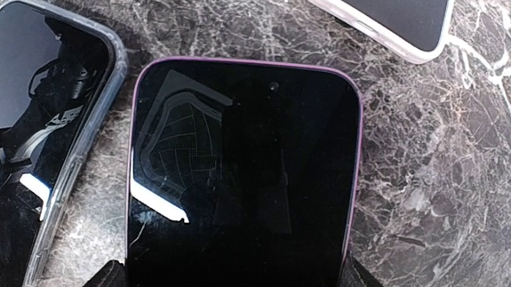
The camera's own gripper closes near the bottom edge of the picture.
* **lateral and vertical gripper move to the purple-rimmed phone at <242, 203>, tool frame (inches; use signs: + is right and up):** 0.1, 1.1
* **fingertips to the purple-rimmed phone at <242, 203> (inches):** 1.1
